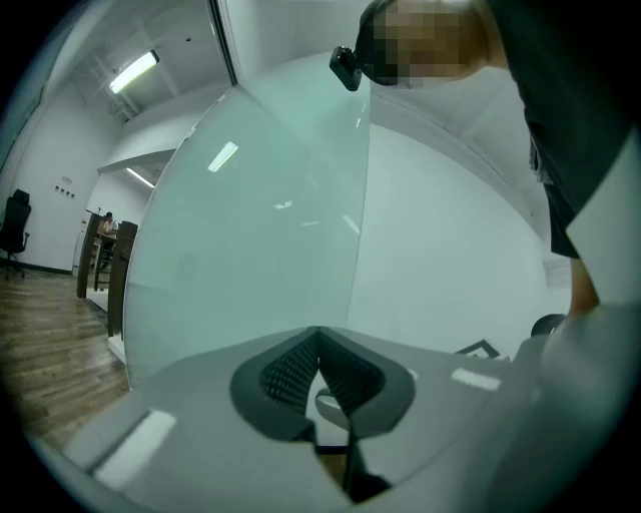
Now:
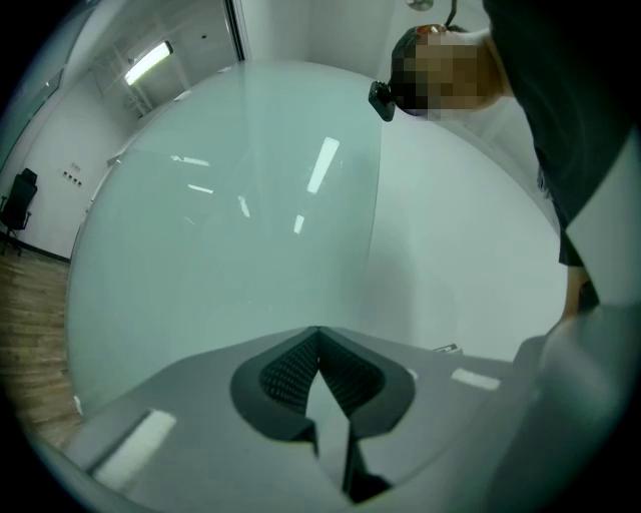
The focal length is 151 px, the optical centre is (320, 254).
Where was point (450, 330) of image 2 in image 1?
[396, 304]
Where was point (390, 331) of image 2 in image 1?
[354, 304]
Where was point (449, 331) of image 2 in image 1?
[396, 305]
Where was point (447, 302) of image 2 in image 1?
[393, 286]
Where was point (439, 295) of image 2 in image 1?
[387, 281]
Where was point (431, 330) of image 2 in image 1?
[382, 304]
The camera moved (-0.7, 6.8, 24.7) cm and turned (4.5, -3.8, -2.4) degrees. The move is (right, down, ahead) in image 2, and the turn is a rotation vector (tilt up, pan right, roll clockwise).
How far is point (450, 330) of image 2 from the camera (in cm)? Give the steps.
In image 1: (396, 304)
Lens distortion: too large to triangulate
Estimated depth: about 34.4 cm
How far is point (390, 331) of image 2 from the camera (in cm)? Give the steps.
In image 1: (354, 304)
Lens distortion: too large to triangulate
Estimated depth: about 36.1 cm
